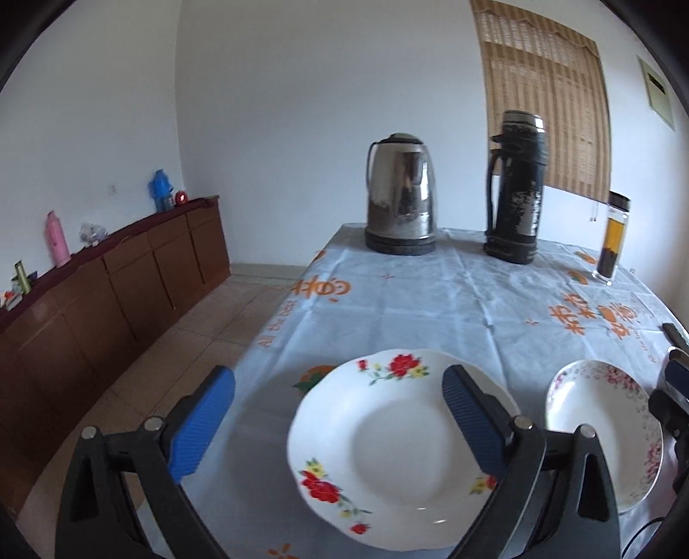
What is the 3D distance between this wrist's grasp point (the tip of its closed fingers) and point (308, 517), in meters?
0.121

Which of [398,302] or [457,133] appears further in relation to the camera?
[457,133]

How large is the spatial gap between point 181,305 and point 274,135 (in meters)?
1.492

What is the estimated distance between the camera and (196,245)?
1919mm

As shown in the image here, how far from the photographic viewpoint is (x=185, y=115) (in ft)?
5.668

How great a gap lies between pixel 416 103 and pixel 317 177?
35.22 inches

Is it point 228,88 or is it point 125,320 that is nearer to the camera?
point 125,320

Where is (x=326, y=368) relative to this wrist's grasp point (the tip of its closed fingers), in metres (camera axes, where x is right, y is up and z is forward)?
(-0.010, -0.042, 0.134)

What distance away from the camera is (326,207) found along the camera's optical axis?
1891 mm

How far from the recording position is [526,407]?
0.188 meters

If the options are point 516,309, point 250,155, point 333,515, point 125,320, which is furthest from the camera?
point 250,155

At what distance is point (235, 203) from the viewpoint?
2.070 meters

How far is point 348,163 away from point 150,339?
1.874 meters

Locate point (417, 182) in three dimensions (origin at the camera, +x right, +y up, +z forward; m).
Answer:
(0.157, 0.217, 0.464)

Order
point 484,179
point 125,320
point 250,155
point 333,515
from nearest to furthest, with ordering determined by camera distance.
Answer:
point 333,515 < point 125,320 < point 484,179 < point 250,155

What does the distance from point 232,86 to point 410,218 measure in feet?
6.870

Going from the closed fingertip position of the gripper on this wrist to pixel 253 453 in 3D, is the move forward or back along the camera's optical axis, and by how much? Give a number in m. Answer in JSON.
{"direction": "forward", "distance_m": 0.047}

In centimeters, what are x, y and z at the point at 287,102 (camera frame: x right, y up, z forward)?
(-35.5, 139.7, 152.4)

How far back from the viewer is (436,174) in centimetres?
154.7

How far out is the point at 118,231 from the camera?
57.16 inches

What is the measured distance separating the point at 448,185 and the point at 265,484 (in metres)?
1.844

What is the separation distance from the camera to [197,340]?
1567 millimetres

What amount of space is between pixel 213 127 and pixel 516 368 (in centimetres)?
247.6

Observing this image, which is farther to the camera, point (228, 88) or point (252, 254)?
point (252, 254)

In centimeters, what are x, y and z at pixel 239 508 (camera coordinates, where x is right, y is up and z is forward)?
(-7.0, -15.6, 13.4)

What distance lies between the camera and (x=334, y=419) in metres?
0.192

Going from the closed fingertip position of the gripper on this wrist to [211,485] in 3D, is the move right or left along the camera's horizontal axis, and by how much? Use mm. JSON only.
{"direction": "left", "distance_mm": 97}
